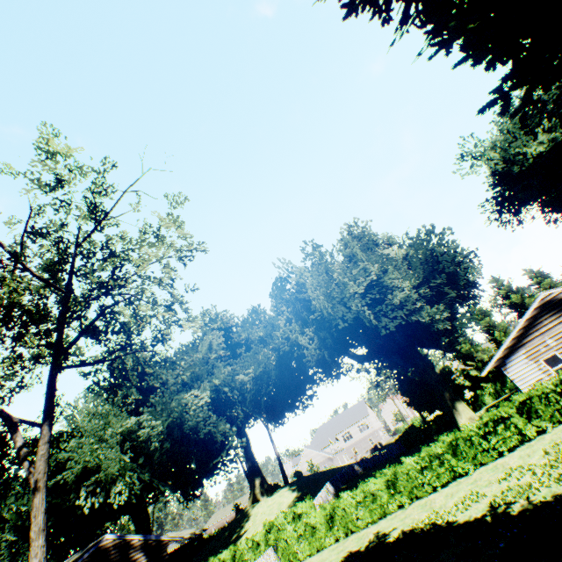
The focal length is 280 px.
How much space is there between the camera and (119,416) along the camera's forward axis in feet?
103

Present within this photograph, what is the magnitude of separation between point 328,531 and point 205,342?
2620 centimetres

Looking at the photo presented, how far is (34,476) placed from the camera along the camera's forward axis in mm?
12047

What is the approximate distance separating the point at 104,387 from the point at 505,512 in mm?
42306

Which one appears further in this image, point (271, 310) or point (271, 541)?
point (271, 310)

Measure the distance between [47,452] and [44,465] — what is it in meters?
0.49

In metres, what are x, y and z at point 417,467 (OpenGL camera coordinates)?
(7.90, -10.80, -16.27)

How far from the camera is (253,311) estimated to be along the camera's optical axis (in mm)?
56625

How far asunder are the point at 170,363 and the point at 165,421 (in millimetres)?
12068

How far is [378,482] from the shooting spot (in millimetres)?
17078

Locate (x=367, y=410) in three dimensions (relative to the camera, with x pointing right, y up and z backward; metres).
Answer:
(22.76, -34.08, -73.94)

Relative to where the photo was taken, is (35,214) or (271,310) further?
(271,310)

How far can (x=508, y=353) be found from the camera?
19.3 m

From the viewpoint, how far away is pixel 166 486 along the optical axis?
28531 mm

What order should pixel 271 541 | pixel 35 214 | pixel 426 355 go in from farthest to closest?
pixel 426 355 > pixel 271 541 > pixel 35 214

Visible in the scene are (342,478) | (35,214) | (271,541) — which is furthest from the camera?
(342,478)

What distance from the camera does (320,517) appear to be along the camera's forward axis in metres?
17.7

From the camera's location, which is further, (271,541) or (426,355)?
(426,355)

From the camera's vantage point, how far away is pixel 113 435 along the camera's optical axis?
1142 inches

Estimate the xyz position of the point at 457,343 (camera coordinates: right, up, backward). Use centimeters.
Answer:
(2156, -769, -3441)

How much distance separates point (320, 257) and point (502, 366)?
24487 millimetres

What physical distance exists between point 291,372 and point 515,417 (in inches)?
1128

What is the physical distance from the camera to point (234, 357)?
166ft
